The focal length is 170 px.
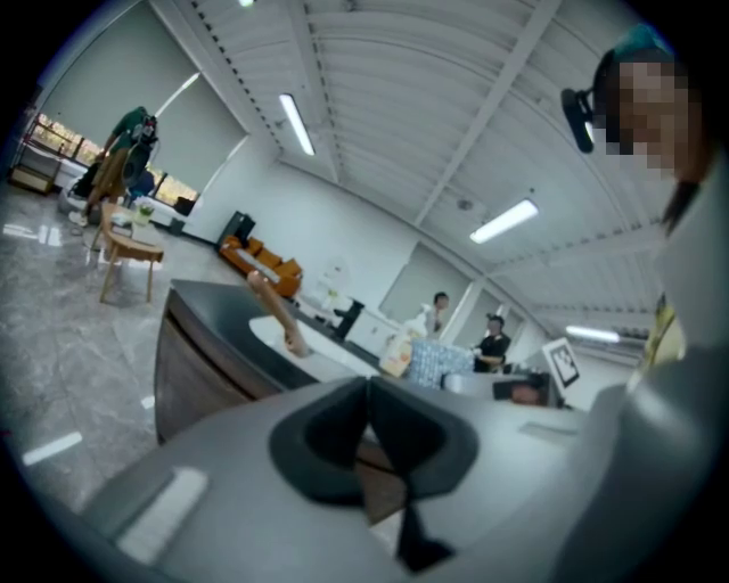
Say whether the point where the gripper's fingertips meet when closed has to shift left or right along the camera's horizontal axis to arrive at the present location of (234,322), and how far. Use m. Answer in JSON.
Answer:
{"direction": "left", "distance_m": 0.321}

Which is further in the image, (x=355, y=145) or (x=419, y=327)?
(x=355, y=145)

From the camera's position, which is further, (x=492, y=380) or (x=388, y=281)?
(x=388, y=281)

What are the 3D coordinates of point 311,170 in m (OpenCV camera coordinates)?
(-1.213, -2.732, 3.281)

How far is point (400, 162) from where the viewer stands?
6.999ft

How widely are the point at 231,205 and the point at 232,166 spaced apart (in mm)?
861

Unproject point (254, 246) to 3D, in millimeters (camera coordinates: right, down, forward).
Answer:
(-2345, -955, 3192)

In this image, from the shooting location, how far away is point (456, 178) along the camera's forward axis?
6.025 ft

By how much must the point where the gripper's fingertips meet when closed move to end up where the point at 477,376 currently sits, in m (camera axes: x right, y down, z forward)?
(0.113, 0.038, 0.044)

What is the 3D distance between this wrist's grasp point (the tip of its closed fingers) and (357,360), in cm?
56.1

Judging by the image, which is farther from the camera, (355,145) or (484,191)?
(355,145)

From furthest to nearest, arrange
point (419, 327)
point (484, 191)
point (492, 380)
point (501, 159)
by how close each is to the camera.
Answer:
1. point (484, 191)
2. point (501, 159)
3. point (419, 327)
4. point (492, 380)

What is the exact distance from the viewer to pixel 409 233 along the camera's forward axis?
3.37 metres

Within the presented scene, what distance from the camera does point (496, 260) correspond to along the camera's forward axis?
9.421ft

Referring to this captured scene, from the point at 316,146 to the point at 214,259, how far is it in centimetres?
286.0

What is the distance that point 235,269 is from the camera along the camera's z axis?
111.52 inches

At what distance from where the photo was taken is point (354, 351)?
2.186 ft

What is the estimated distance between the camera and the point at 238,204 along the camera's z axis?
10.390ft

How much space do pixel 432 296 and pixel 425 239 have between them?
1192 millimetres

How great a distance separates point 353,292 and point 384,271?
72.8cm

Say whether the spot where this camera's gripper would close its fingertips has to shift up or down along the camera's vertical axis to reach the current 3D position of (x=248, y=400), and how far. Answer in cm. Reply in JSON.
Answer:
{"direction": "down", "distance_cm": 16.3}

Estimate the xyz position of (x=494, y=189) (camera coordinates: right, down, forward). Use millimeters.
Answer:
(1572, -1245, 1607)

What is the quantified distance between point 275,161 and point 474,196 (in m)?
4.41

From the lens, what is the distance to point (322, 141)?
2338mm

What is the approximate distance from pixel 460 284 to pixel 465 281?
127 millimetres

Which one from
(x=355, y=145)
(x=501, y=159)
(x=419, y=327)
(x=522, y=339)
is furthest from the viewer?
(x=522, y=339)

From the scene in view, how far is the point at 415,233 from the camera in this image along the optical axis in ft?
11.05
